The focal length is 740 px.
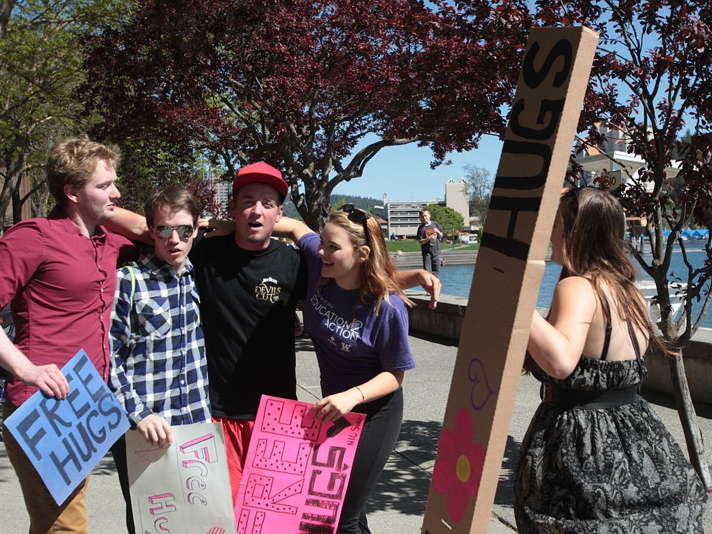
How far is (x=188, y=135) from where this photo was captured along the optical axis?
1312cm

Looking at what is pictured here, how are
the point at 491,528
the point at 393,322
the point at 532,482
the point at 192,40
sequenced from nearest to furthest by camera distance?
the point at 532,482
the point at 393,322
the point at 491,528
the point at 192,40

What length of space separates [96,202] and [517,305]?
1755mm

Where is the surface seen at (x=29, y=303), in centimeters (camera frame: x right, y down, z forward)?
(-119, 13, 271)

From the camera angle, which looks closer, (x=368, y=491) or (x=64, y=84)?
(x=368, y=491)

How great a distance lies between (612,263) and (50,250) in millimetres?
1997

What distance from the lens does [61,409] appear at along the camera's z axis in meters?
2.62

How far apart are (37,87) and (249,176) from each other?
58.6ft

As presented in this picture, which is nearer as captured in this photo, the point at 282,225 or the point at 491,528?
the point at 282,225

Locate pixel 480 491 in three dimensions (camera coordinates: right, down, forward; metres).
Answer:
(0.31, 0.56, 1.84)

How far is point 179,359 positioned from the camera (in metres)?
2.94

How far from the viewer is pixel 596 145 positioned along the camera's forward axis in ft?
17.0

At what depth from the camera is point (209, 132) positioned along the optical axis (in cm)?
1365

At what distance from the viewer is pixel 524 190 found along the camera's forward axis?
6.09 feet

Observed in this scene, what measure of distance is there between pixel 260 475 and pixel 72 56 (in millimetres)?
16768

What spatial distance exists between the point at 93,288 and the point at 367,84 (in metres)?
8.74

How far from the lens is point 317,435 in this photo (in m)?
2.84

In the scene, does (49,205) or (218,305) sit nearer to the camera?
(218,305)

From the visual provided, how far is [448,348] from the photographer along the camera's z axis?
1140 centimetres

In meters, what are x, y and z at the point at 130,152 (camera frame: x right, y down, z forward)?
(-4.84, -2.46, 15.91)

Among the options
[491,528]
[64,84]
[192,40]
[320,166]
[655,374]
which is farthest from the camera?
[64,84]

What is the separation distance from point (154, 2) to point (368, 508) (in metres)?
7.45

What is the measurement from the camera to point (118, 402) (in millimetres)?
2760
